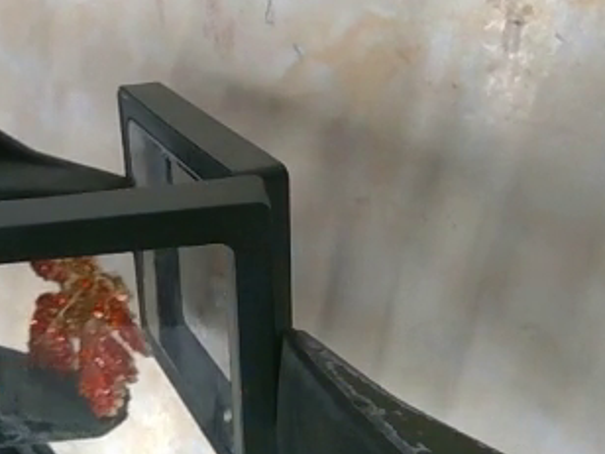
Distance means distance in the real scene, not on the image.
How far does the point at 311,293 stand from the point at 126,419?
0.174 ft

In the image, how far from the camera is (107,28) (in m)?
0.234

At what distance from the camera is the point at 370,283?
0.185 m

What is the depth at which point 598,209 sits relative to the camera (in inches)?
5.96

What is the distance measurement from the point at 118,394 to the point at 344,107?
0.075 meters

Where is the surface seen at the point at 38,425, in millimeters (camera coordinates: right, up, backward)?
(-51, -39, -160)

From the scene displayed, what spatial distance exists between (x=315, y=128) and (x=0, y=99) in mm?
143

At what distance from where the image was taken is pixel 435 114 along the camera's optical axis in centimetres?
16.9

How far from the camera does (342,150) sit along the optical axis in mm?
185

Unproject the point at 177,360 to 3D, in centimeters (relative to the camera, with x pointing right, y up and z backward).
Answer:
(-2.4, -2.6, -16.2)

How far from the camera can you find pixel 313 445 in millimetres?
119

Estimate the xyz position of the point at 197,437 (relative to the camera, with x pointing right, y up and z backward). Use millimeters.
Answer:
(-21, -42, -168)

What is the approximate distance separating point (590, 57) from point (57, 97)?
0.162m

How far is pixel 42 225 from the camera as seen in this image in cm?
12.7

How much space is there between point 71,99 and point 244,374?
14.1 cm

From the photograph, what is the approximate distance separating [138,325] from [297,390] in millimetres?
44

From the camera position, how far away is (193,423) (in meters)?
0.167

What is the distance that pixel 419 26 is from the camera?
168 mm
